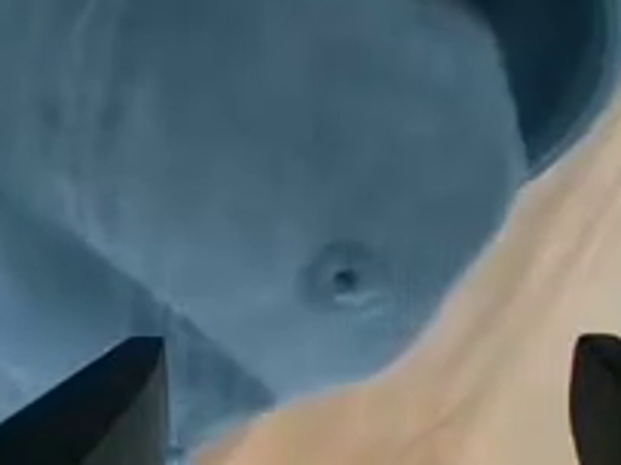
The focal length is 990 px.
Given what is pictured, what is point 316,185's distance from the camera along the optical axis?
0.133m

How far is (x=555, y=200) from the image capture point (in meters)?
0.245

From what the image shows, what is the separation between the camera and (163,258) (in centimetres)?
14.0

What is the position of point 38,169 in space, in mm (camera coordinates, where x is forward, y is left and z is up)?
(141, 39, 9)

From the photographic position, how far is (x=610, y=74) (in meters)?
0.159

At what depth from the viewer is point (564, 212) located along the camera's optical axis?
0.807 feet

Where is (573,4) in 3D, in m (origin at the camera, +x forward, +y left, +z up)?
(0.152, -0.040, 0.035)

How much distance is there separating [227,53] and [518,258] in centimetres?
13.2

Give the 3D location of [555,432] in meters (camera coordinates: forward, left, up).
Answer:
(0.245, -0.060, -0.049)

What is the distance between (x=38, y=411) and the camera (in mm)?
84

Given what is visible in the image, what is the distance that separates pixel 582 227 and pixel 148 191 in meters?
0.142

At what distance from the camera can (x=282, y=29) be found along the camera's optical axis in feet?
0.424

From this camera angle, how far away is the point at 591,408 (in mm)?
101

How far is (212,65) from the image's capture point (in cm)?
13.1
